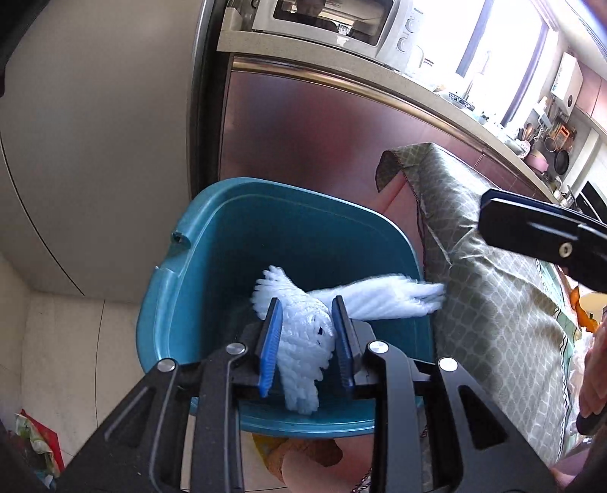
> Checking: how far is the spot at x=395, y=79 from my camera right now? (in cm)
Depth: 35.2 cm.
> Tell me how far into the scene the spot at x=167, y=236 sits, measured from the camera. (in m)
I'd estimate 0.453 m.
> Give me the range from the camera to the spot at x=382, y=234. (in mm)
Close to 221 mm.
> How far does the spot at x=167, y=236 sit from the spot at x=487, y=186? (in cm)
Best guess: 62.9 cm.
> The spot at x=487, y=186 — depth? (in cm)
28.8 cm from the camera.
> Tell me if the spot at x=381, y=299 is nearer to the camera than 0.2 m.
Yes
